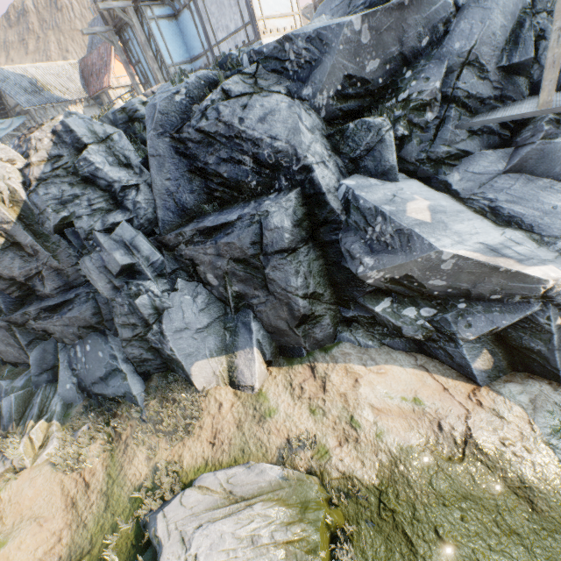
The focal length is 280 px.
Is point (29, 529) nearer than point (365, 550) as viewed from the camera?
No

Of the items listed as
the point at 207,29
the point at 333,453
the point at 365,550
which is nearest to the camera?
the point at 365,550

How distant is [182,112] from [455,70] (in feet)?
24.3

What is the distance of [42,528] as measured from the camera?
21.7 ft

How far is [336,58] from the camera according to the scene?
23.2 ft

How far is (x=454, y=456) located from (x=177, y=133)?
35.2ft

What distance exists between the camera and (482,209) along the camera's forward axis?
766cm

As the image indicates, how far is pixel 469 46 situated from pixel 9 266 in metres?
14.0

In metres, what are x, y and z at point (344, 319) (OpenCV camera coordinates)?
(2.00, 1.23, 8.84)

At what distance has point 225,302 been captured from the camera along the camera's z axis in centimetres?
884

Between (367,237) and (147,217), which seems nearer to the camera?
(367,237)

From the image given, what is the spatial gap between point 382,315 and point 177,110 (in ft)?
27.6

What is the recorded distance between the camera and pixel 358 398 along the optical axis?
293 inches

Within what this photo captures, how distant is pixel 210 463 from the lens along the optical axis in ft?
23.1

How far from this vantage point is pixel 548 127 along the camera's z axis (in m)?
6.79

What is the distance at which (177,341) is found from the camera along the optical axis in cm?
839

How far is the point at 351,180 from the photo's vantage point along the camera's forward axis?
7.55 m

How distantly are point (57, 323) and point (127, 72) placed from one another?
1361cm

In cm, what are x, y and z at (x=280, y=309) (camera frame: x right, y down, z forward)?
(-1, 84, 806)

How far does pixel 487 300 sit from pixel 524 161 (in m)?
3.75

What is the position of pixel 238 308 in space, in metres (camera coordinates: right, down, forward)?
(-1.28, 0.88, 8.63)

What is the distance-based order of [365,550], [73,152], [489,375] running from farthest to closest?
[73,152], [489,375], [365,550]

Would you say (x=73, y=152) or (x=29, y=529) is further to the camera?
(x=73, y=152)
